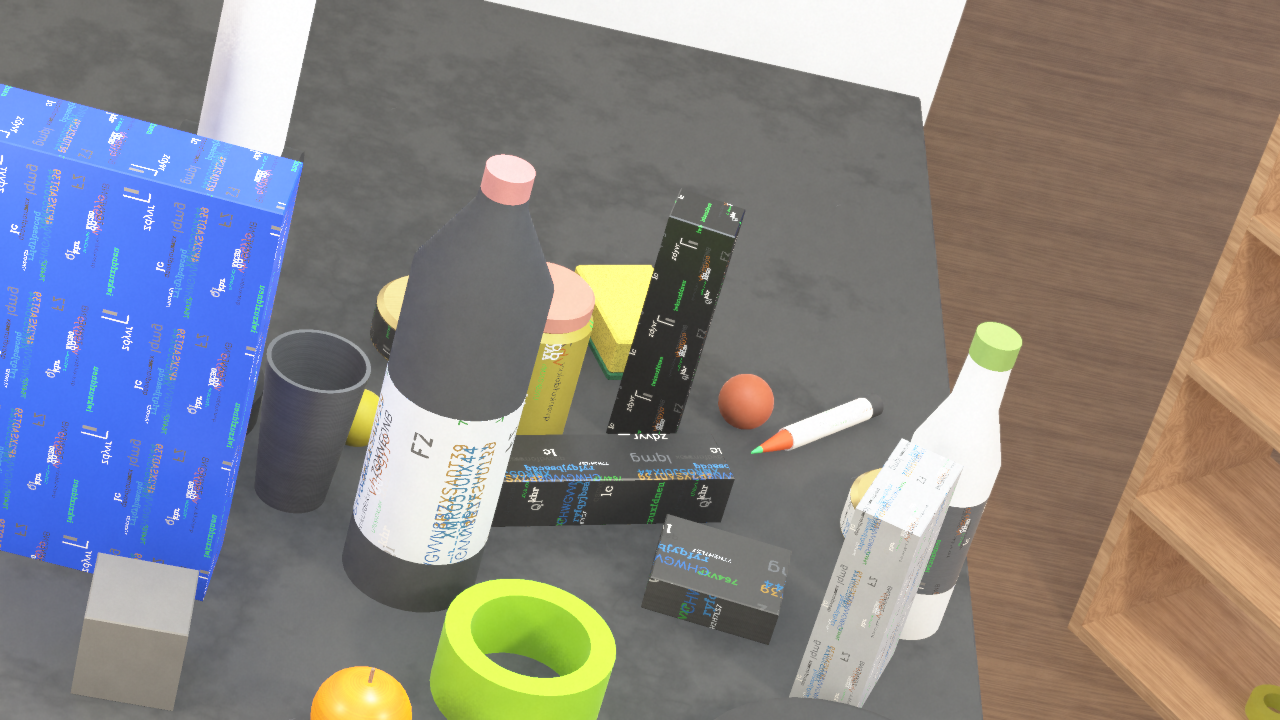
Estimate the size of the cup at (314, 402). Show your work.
True size: about 11.8 cm
Endpoints: (304, 512), (321, 331)
Apparent size = sqrt((321 - 304)^2 + (512 - 331)^2) = 182 px
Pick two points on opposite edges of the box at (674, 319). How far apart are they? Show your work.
True size: about 4.7 cm
Endpoints: (642, 310), (708, 330)
Apparent size = sqrt((708 - 642)^2 + (330 - 310)^2) = 69 px
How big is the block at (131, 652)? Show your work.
True size: about 8.5 cm
Endpoints: (122, 702), (148, 561)
Apparent size = sqrt((148 - 122)^2 + (702 - 561)^2) = 143 px
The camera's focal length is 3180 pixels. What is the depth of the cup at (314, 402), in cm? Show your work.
Distance = focal length * true size / apparent size = 3180 * 11.8 / 182 = 206.2 cm
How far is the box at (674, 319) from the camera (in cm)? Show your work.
Distance = focal length * true size / apparent size = 3180 * 4.7 / 69 = 216.6 cm
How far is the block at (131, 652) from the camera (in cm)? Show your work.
Distance = focal length * true size / apparent size = 3180 * 8.5 / 143 = 189.0 cm
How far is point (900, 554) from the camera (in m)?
1.954
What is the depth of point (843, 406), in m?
2.297
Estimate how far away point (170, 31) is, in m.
2.527
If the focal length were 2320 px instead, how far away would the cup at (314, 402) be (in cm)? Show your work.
Distance = focal length * true size / apparent size = 2320 * 11.8 / 182 = 150.4 cm
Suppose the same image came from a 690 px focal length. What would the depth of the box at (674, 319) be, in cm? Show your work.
Distance = focal length * true size / apparent size = 690 * 4.7 / 69 = 47.0 cm
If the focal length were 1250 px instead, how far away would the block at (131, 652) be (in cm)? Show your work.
Distance = focal length * true size / apparent size = 1250 * 8.5 / 143 = 74.3 cm
